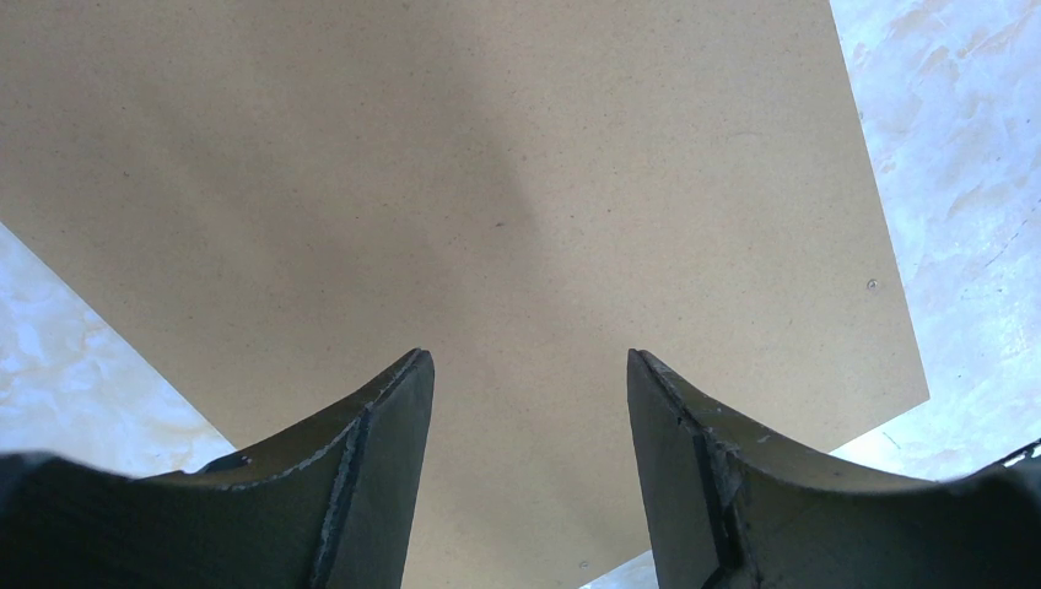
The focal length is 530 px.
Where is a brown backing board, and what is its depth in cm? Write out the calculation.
Location: (533, 187)
Endpoints: (81, 294), (902, 294)
Span in pixels = 902 - 81 = 821 px
True span ≈ 36.1 cm
Depth = focal length · true span / span in pixels = 530 · 36.1 / 821 = 23.3 cm
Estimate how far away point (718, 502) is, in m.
0.078
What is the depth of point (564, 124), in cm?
20.6
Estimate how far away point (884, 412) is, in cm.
28.6
